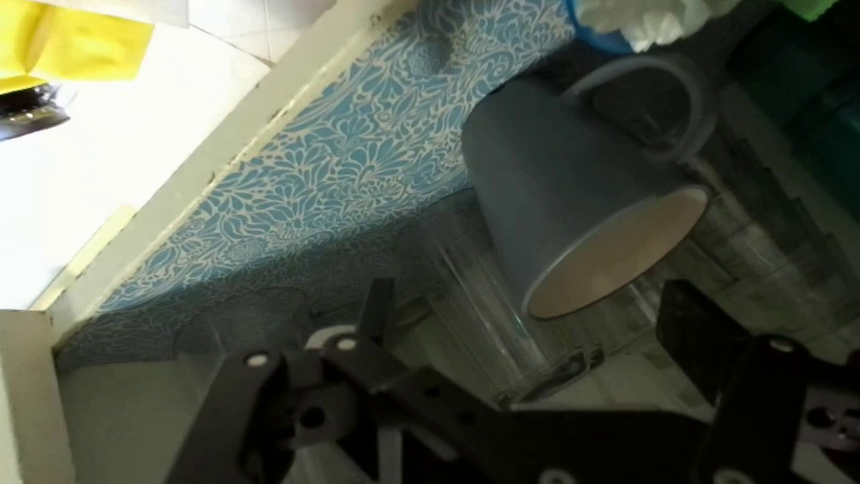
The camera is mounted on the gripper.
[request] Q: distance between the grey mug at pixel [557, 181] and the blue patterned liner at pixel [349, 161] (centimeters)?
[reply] Roughly 10.1 cm
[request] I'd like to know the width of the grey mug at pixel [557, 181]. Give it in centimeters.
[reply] Roughly 10.1 cm
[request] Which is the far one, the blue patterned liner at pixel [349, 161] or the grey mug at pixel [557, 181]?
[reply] The blue patterned liner
